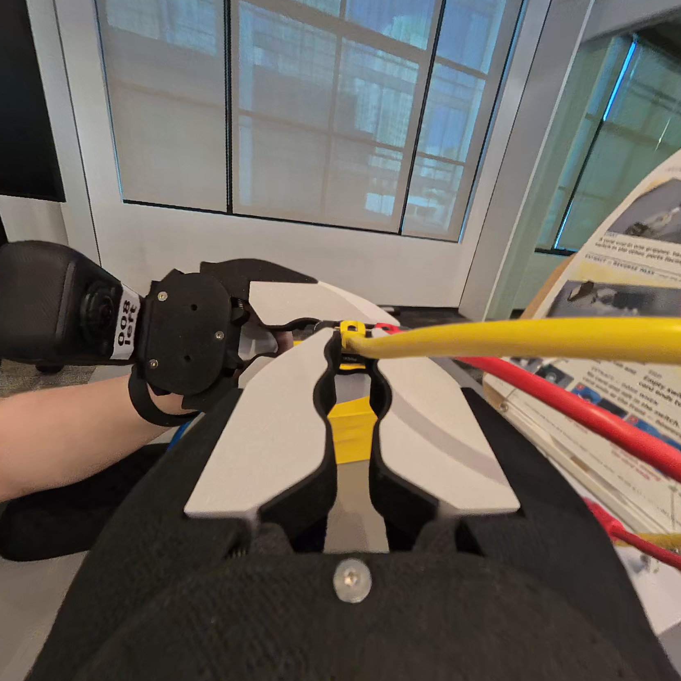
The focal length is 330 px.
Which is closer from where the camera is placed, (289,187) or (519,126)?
(289,187)

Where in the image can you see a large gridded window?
[287,98]

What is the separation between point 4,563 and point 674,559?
0.514m

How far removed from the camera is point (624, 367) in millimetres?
322

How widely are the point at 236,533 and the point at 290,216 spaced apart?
303.8cm

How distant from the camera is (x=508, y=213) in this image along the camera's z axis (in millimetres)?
3081

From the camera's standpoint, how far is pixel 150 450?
1.422 feet

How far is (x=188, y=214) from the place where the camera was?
101.79 inches

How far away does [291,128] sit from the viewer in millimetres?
2624

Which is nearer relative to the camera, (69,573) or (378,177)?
(69,573)

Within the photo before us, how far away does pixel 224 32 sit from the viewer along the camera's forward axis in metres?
2.284

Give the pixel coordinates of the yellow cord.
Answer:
(559, 340)

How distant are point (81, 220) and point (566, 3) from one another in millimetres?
3900

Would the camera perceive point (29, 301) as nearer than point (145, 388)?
Yes

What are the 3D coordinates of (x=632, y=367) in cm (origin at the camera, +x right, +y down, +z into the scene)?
(29.5, 2.7, 31.6)

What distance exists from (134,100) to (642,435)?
3.065m

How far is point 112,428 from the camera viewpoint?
30.4 centimetres

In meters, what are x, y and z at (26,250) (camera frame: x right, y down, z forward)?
(-0.108, -0.031, 0.121)

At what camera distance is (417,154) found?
2.997 metres
